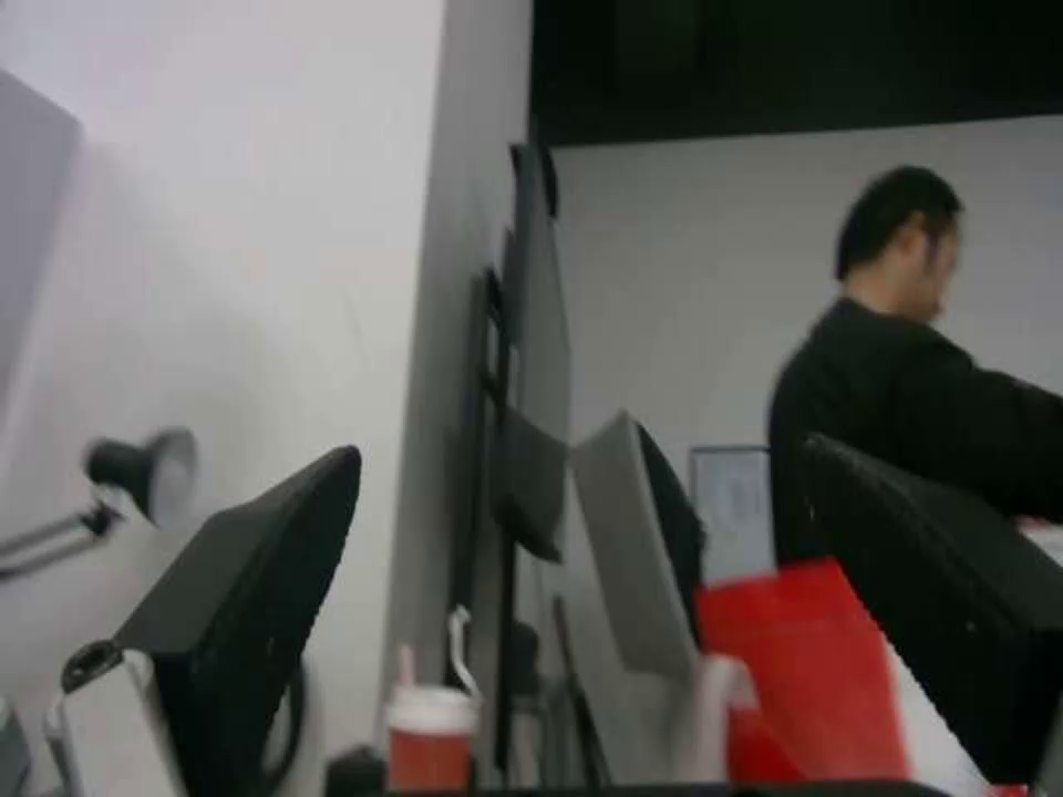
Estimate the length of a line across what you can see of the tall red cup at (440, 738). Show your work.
Physical span: about 7.6 cm
Edge pixels: (390, 738), (472, 738)
Span in pixels = 472 - 390 = 82 px
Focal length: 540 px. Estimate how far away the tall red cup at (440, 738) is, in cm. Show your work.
Depth = focal length * physical span / span in pixels = 540 * 7.6 / 82 = 50.0 cm
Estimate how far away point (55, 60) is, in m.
1.287
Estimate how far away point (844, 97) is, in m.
3.282
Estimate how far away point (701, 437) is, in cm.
305.3
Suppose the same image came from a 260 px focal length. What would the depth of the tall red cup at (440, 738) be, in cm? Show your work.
Depth = focal length * physical span / span in pixels = 260 * 7.6 / 82 = 24.1 cm
